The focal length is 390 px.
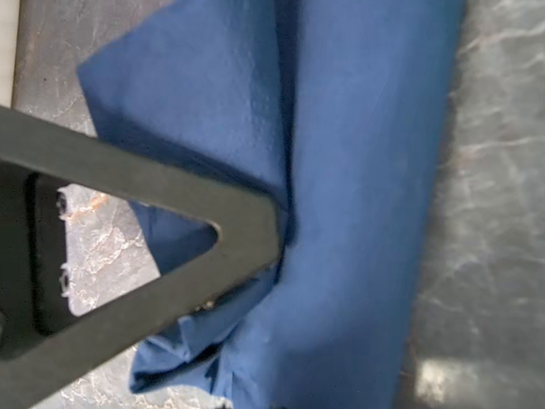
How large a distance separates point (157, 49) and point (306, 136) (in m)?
0.039

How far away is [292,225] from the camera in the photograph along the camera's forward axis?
0.099 meters

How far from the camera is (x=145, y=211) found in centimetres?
9.1

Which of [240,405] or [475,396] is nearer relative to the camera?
[475,396]

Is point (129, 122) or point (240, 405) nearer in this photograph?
point (129, 122)

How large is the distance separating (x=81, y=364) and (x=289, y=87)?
76 mm

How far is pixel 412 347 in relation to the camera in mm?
95

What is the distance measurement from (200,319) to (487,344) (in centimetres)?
6.4

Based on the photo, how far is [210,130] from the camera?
9.3cm

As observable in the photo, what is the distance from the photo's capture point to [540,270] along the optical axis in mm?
79

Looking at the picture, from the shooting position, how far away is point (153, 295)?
85 mm

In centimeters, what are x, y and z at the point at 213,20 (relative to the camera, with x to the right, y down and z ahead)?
(-1.3, -3.9, 8.6)

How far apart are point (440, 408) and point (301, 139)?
0.067 metres

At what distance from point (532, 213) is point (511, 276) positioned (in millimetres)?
12

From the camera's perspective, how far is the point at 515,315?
3.21 inches

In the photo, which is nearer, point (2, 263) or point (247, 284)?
point (2, 263)

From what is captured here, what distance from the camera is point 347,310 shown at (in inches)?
3.64

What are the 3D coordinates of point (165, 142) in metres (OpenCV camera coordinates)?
(-0.026, -0.014, 0.094)

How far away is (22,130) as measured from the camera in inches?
2.91

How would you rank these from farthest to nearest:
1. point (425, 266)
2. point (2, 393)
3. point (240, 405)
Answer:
point (240, 405)
point (425, 266)
point (2, 393)

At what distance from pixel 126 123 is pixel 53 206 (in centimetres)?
3.1

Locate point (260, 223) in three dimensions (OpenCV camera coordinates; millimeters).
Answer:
(-3, 4, 92)

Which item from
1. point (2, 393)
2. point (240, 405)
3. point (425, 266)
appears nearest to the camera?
point (2, 393)
